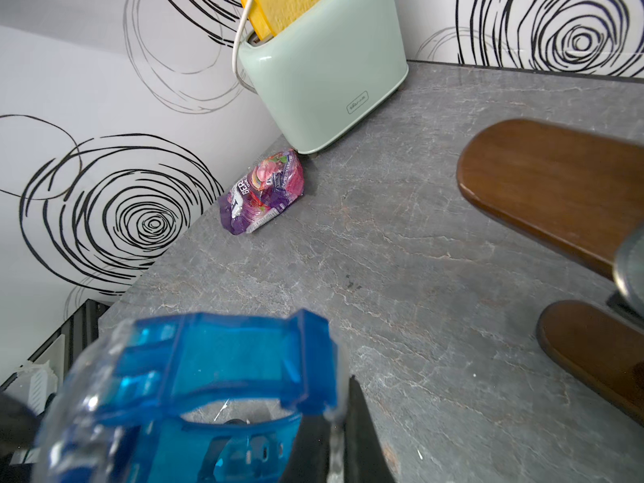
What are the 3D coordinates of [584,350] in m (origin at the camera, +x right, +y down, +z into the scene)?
(0.183, 0.071, 0.180)

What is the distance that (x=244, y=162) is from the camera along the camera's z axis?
0.606m

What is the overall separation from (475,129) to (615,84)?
5.54 inches

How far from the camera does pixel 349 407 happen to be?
0.257 feet

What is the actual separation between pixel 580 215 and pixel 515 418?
0.536 feet

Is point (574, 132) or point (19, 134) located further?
point (19, 134)

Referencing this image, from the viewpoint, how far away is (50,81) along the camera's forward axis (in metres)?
0.402

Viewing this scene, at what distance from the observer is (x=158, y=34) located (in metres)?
0.444

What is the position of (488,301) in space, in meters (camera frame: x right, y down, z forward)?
(0.151, 0.050, 0.237)

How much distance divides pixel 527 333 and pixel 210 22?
0.610m

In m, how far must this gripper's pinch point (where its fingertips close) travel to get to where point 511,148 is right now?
0.131

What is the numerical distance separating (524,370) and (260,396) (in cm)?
23.0

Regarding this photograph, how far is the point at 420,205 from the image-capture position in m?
0.319

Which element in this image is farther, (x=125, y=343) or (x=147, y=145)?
(x=147, y=145)

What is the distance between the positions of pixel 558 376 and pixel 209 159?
0.606 metres

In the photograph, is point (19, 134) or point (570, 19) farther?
point (19, 134)

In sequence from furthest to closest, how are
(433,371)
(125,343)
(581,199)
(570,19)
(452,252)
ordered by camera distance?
(570,19) > (452,252) > (433,371) > (581,199) > (125,343)

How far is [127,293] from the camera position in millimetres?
508

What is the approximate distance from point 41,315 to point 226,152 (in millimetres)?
442

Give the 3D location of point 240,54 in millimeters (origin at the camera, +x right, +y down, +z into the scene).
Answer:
(-112, -243, 380)

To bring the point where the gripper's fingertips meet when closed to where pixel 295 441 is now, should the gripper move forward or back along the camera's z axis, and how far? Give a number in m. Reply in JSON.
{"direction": "back", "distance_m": 0.025}

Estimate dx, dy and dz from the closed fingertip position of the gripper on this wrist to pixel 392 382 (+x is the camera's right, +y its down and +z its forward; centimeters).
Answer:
(5.8, 6.8, 14.5)

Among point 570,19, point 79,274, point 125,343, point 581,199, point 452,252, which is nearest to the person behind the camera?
point 125,343

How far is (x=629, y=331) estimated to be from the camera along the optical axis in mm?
174

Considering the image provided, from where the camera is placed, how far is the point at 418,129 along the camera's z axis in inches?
15.10

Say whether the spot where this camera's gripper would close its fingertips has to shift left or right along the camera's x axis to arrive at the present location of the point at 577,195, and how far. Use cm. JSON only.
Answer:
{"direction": "right", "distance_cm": 9.8}

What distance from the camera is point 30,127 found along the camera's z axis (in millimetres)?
412
